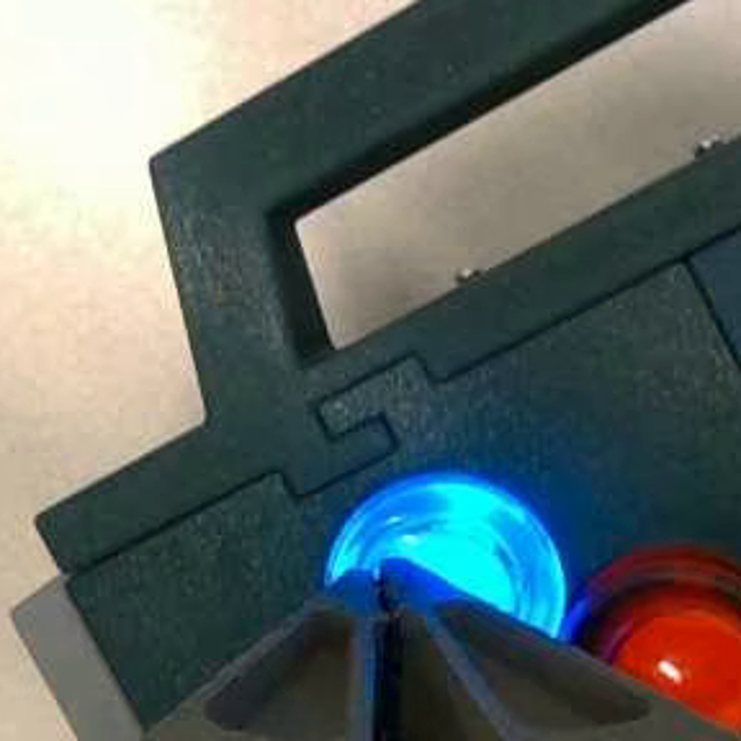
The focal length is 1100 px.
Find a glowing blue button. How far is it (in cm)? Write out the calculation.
Position in the image: (451, 544)
Endpoints: (347, 519), (565, 568)
Apparent span = sqrt((565 - 347)^2 + (568 - 519)^2) = 223 px
Physical span ≈ 3.0 cm
Depth = focal length * physical span / apparent span = 1100 * 3.0 / 223 = 14.8 cm
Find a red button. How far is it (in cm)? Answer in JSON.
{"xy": [695, 641], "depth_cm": 14.3}
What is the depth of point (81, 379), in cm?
24.8
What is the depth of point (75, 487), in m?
0.25
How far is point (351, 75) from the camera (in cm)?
14.9
